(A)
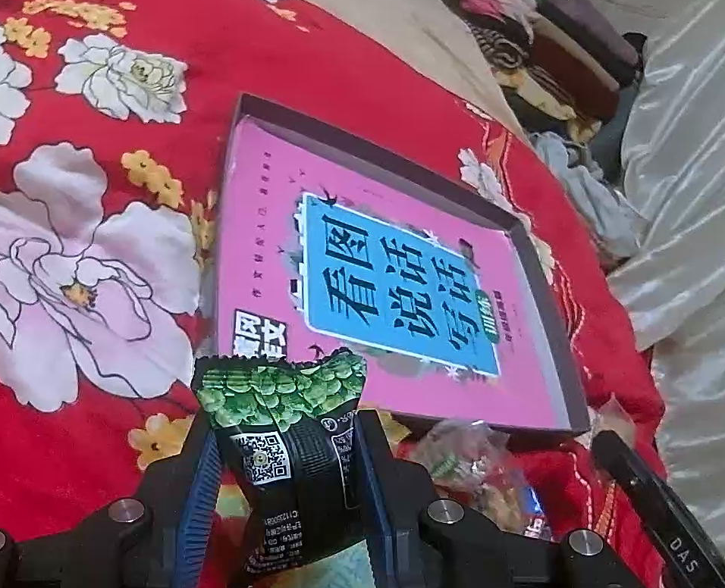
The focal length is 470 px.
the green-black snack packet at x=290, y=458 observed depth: 10.4 cm
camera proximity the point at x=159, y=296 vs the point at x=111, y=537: the point at x=111, y=537
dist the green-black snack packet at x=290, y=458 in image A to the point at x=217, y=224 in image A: 15.9 cm
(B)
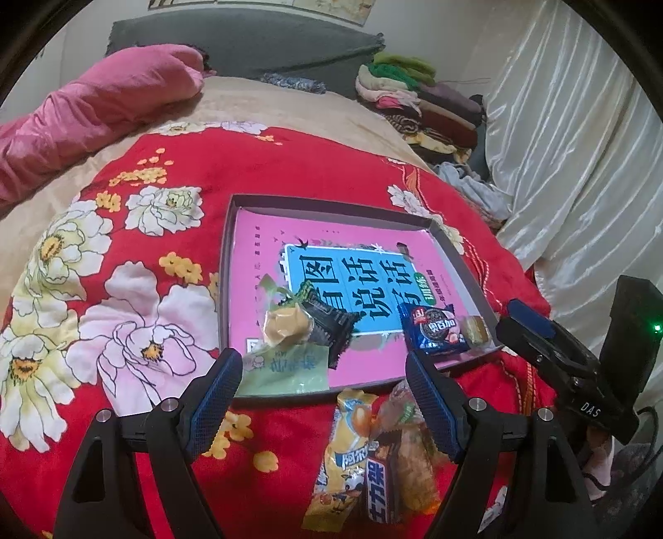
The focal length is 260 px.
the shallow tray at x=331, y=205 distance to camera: 32.4 cm
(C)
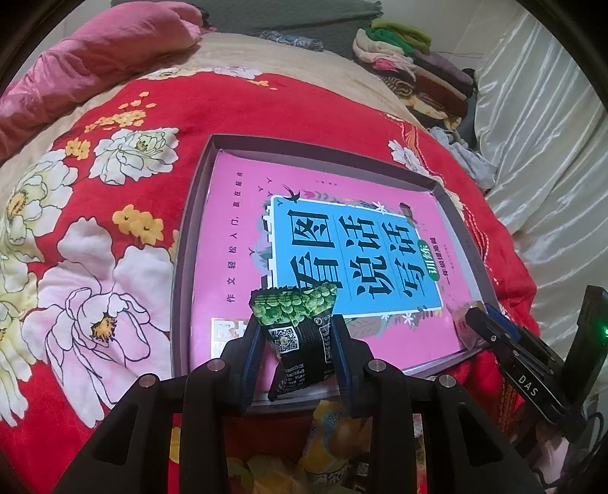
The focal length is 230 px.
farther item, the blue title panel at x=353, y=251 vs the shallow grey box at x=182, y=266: the blue title panel
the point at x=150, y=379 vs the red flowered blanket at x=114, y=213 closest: the point at x=150, y=379
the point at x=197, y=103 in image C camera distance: 26.4 cm
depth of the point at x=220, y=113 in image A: 32.8 cm
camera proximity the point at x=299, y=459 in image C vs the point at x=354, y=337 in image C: the point at x=299, y=459 in image C
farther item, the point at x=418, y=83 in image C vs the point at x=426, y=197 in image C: the point at x=418, y=83 in image C
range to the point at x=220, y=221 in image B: 27.7 cm
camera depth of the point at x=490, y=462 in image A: 23.6 cm
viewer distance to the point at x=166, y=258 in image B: 19.8 cm
